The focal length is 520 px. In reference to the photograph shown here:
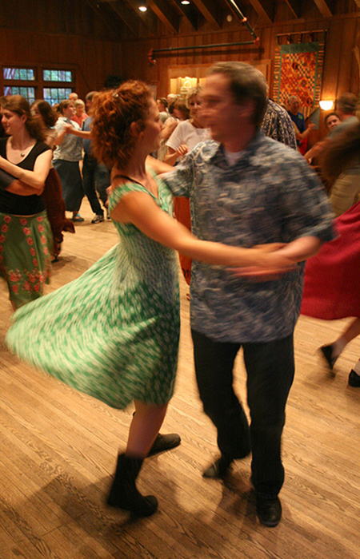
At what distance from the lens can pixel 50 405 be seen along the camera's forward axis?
2684 millimetres

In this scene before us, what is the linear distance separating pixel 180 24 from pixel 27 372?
1143 cm

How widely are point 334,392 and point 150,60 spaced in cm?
1224

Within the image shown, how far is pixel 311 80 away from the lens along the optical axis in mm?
9961

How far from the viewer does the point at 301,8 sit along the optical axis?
998 centimetres

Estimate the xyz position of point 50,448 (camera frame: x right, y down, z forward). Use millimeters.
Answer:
(-573, 746, 2311)

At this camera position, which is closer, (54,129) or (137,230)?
(137,230)

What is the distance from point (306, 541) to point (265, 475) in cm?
27

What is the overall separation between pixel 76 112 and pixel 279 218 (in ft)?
25.1

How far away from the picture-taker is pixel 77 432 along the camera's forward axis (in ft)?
7.96

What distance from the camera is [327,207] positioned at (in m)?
1.48

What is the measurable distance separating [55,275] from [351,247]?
297 centimetres

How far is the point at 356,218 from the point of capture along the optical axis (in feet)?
8.76

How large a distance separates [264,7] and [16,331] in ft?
33.9

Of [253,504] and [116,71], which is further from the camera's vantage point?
[116,71]

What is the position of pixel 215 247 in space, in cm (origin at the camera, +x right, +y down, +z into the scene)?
(9, -8, 139)

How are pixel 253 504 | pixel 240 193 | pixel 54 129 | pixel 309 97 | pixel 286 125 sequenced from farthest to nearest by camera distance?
1. pixel 309 97
2. pixel 54 129
3. pixel 286 125
4. pixel 253 504
5. pixel 240 193

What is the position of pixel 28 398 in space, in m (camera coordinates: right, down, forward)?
(-0.80, 0.63, 2.76)

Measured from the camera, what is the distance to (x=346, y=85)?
31.4ft

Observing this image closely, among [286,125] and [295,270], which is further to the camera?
[286,125]

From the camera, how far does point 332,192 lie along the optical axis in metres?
3.15

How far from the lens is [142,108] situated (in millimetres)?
1576

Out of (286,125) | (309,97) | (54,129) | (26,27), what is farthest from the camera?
(26,27)
